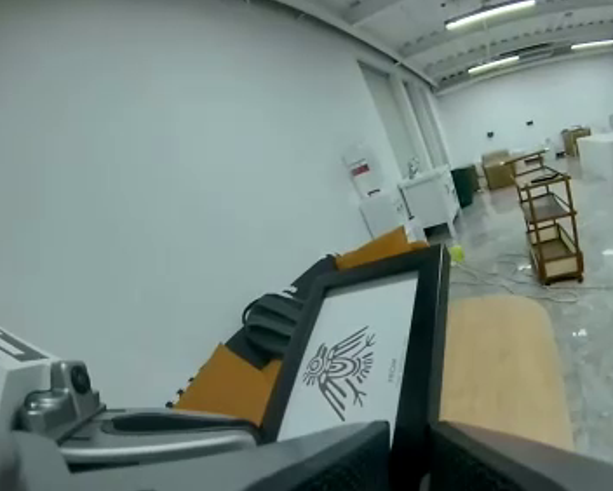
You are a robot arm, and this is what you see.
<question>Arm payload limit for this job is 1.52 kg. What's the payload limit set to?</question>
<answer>The payload limit is 1.52 kg.</answer>
<question>How far does the camera sit from the surface at x=573, y=375?</question>
<answer>Roughly 597 mm from the viewpoint.</answer>
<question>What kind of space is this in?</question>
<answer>It's a large indoor room with white walls, a shiny floor and strip lights on the ceiling.</answer>
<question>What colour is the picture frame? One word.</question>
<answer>Black</answer>
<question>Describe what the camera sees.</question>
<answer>A gripper is next to a framed bird drawing, with a light wood surface beside it and a wheeled wooden cart further back in a big white room.</answer>
<question>Please tell me whether the table near x=497, y=363 or the surface at x=183, y=354 is farther from the camera.</question>
<answer>It would be the surface at x=183, y=354.</answer>
